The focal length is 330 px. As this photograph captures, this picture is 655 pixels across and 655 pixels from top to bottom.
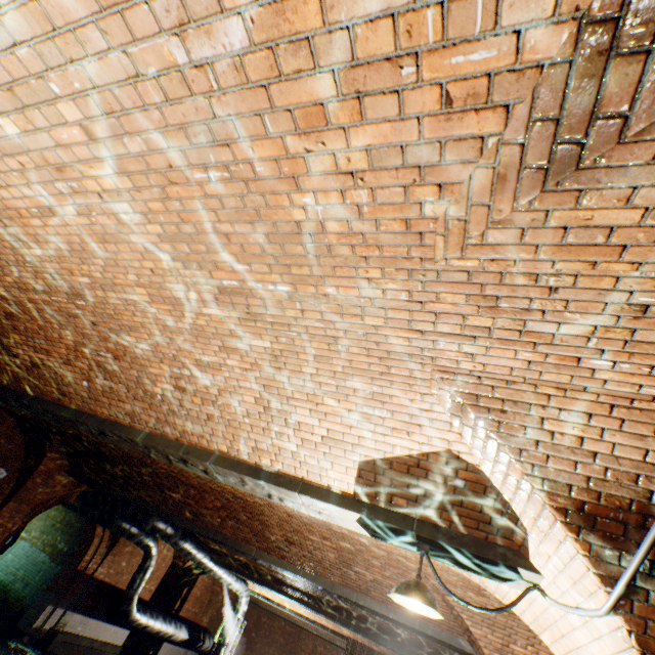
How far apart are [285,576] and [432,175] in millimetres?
12848

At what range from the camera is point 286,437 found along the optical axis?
3.44 metres

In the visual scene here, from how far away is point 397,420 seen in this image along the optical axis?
2713 millimetres

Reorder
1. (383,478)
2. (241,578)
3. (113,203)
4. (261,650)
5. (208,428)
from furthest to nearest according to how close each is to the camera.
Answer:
(261,650)
(241,578)
(208,428)
(383,478)
(113,203)

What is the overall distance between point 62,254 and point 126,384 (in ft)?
6.13

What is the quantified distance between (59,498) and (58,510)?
489cm

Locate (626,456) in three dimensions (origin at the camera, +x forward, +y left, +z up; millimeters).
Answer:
(1997, -1825, -789)

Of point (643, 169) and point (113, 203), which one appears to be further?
point (113, 203)

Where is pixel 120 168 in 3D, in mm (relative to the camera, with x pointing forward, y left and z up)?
(2020, 1278, 981)

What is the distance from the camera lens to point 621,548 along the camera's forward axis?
2.10 meters

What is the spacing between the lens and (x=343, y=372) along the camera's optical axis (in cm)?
265

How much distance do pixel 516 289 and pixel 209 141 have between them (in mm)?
1752

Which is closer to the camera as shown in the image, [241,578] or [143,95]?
[143,95]

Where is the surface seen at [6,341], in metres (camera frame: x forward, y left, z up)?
(5.08, 4.98, -0.21)

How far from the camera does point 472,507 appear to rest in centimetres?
286

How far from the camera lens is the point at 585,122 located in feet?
3.53

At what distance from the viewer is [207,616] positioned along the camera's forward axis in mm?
19250

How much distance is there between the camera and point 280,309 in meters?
2.46

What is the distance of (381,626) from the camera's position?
9.63 metres

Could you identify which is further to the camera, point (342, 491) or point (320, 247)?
point (342, 491)

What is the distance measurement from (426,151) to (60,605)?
17988 mm

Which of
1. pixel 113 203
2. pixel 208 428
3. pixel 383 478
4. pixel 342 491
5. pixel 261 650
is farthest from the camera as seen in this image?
pixel 261 650

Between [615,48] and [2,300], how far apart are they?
241 inches
